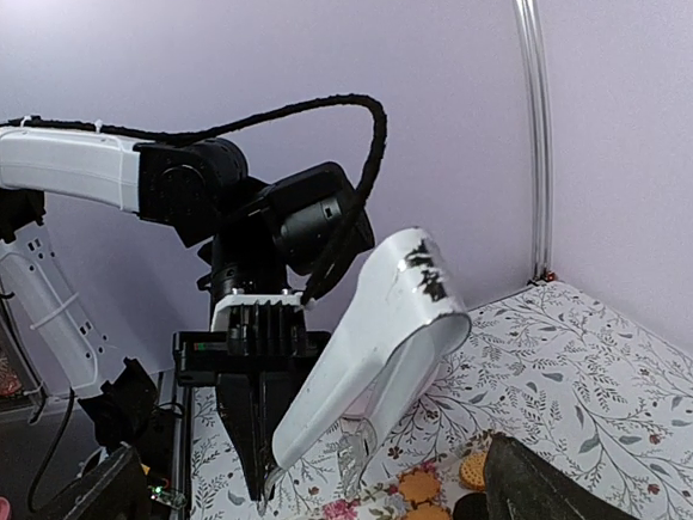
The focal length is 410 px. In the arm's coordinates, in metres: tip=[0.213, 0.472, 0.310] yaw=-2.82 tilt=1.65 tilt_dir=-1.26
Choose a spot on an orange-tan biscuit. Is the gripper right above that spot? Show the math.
Orange-tan biscuit: at (471, 470)
Going straight down, the gripper lands: below the image
Gap right in the image ≈ 0.115 m
Gap up in the image ≈ 0.198 m
Image right, in the arm's axes = (cos(yaw), sin(yaw)) = (cos(-2.82), sin(-2.82)) = (-0.949, -0.316)
Image up, in the arm's axes = (-sin(yaw), cos(yaw)) = (0.316, -0.949)
Move = gap right × image right + gap up × image up = 0.115 × (-0.949, -0.316) + 0.198 × (0.316, -0.949) = (-0.047, -0.224) m
Target = tip + move = (0.213, 0.472) + (-0.047, -0.224) = (0.166, 0.248) m
Distance to move = √((-0.047)² + (-0.224)²) = 0.229 m
Lined up (within 0.02 m)? 0.229 ≥ 0.02, so no
